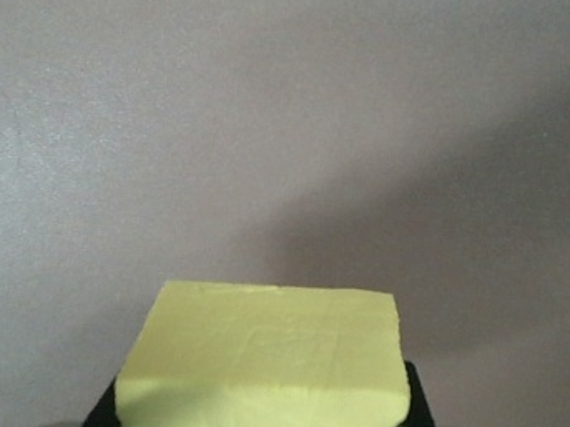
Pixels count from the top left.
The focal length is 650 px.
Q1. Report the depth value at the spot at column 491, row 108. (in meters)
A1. The camera is 0.233 m from the spot at column 491, row 108.

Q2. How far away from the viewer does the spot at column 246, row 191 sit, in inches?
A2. 9.4 in from the camera.

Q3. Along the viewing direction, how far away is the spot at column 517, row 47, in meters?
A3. Its depth is about 0.229 m.

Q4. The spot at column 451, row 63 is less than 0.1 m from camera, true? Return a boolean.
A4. false

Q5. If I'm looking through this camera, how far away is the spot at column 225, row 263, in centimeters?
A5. It's 24.4 cm away.

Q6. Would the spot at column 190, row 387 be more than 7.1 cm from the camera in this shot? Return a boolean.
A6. true

